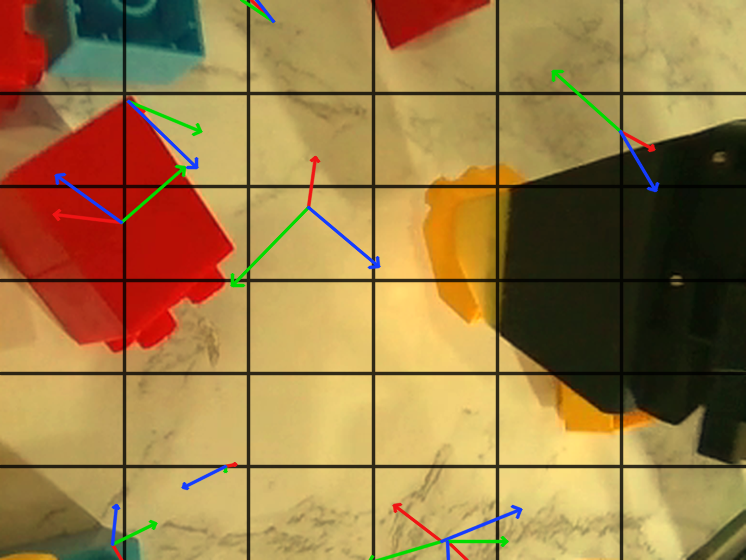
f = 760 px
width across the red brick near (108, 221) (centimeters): 4.1
